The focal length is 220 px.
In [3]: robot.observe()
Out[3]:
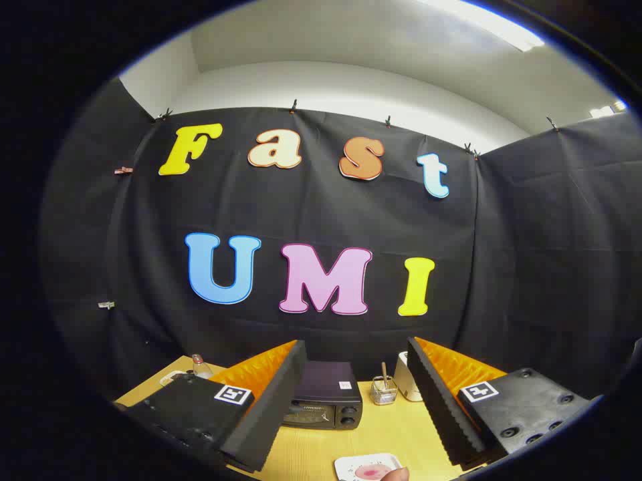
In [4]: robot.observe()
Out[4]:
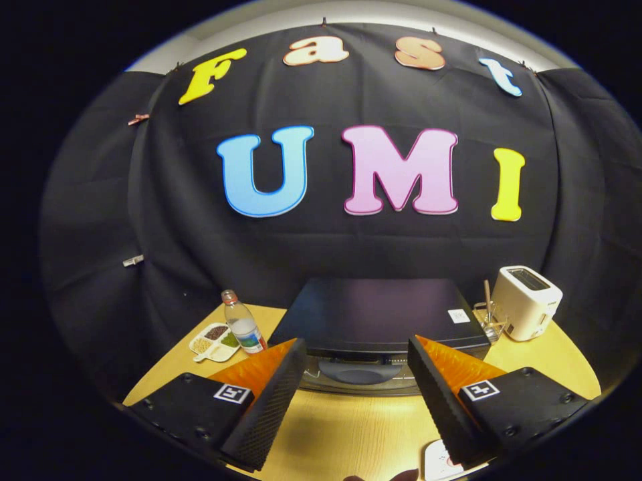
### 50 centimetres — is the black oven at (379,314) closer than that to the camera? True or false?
True

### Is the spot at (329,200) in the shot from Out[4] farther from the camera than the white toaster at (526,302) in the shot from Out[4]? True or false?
True

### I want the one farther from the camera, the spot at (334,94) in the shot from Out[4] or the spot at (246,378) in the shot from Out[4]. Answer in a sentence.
Of the spot at (334,94) in the shot from Out[4] and the spot at (246,378) in the shot from Out[4], the more distant from the viewpoint is the spot at (334,94) in the shot from Out[4].

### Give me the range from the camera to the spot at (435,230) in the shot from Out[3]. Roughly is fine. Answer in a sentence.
The spot at (435,230) in the shot from Out[3] has a depth from the camera of 94 centimetres.

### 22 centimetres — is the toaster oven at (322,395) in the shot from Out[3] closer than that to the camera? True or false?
False

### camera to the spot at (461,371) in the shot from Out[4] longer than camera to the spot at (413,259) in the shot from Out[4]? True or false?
False

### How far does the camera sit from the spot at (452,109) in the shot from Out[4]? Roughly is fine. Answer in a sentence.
From the lens, the spot at (452,109) in the shot from Out[4] is about 50 centimetres away.

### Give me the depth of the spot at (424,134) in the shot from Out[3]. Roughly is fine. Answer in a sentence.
The spot at (424,134) in the shot from Out[3] lies at roughly 111 centimetres from the camera.

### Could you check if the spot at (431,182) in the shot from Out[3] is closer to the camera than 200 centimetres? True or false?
True

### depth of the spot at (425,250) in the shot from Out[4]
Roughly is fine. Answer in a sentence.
The range from the camera to the spot at (425,250) in the shot from Out[4] is 64 centimetres.

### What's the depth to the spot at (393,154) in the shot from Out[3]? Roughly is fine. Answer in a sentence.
The estimated depth of the spot at (393,154) in the shot from Out[3] from the camera is 99 centimetres.

